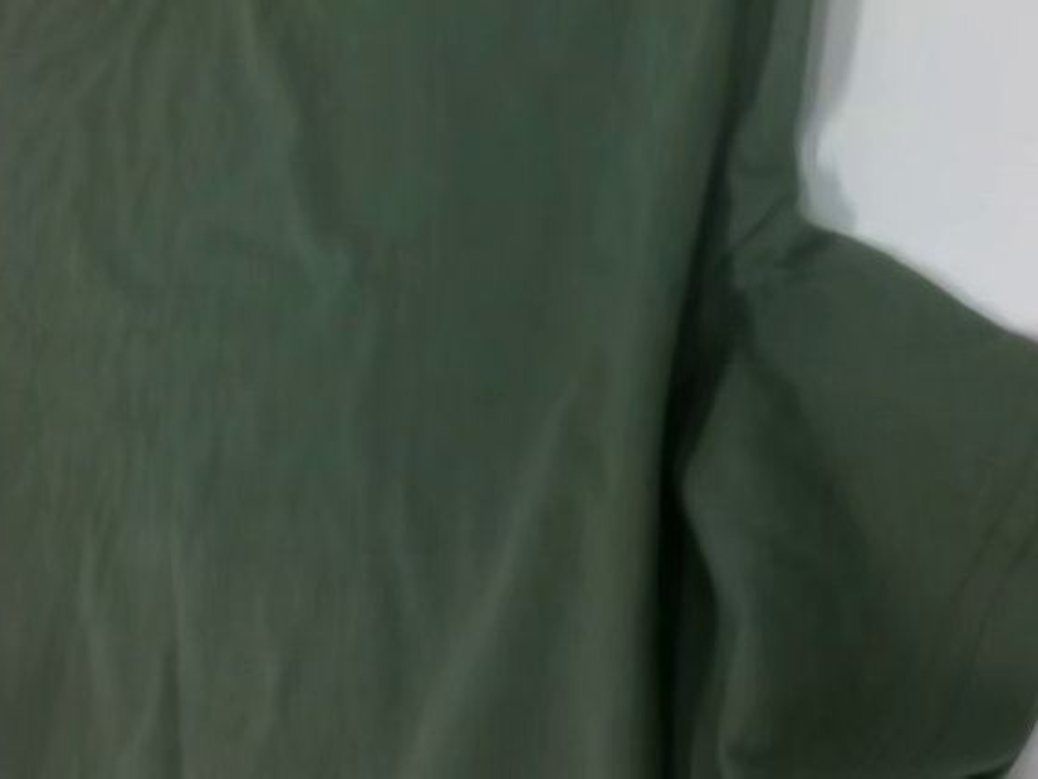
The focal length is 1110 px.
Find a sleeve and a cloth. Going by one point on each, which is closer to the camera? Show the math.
Sleeve: at (873, 467), depth ≈ 23.5 cm
Cloth: at (403, 401), depth ≈ 31.5 cm
Depths: 23.5 < 31.5
Closer: sleeve
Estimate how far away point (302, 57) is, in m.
0.390
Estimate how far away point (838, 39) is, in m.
0.273
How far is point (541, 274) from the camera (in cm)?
30.1
